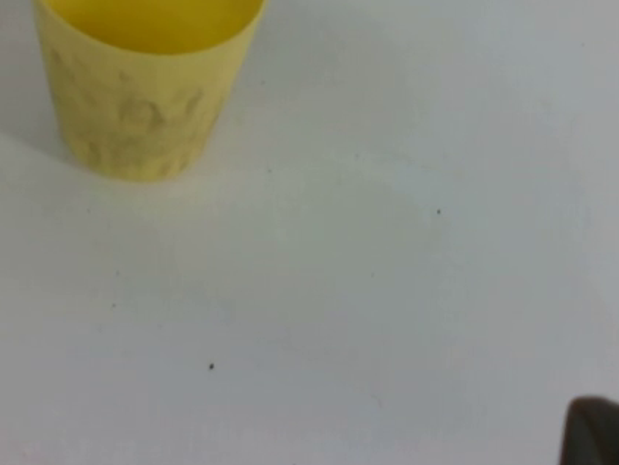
1. Estimate depth: the surface at 543,433. Roughly is fine.
0.32 metres
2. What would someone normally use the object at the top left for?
It is normally used for holding drinks or other small contents.
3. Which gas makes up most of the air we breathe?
Nitrogen
4. Pick the nearer of the white table @ 426,148 and the surface at 18,203.
The surface at 18,203
5. Which of these two is further from the camera: the surface at 527,121, the surface at 329,263?
The surface at 527,121
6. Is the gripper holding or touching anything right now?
No, it doesn't appear to be holding or touching anything.
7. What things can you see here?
A yellow cup, a pale surface, a dark gripper tip
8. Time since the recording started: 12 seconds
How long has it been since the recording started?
12 seconds
